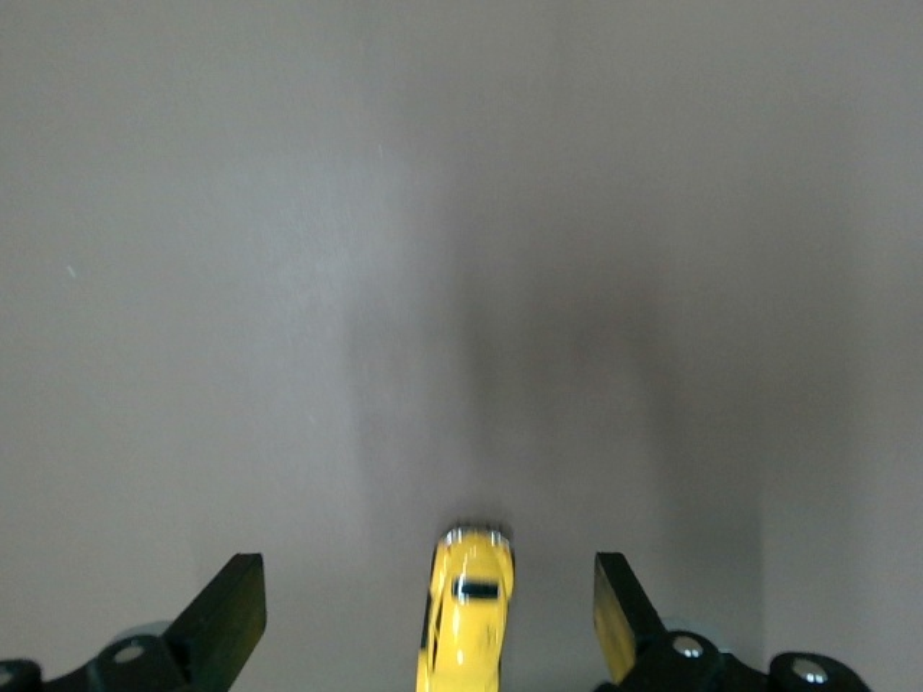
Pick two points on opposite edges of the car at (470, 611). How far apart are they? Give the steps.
Real span ~ 4.3 cm
Edges: (428, 605), (506, 617)
Span in pixels = sqrt((506 - 428)**2 + (617 - 605)**2) = 79 px
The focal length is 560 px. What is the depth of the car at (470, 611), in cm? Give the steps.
Distance = focal length * real span / span in pixels = 560 * 4.3 / 79 = 30.5 cm
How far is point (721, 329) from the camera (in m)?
0.319
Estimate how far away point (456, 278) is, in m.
0.304
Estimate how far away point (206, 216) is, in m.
0.289
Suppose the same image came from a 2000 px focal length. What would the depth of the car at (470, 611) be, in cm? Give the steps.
Distance = focal length * real span / span in pixels = 2000 * 4.3 / 79 = 108.9 cm
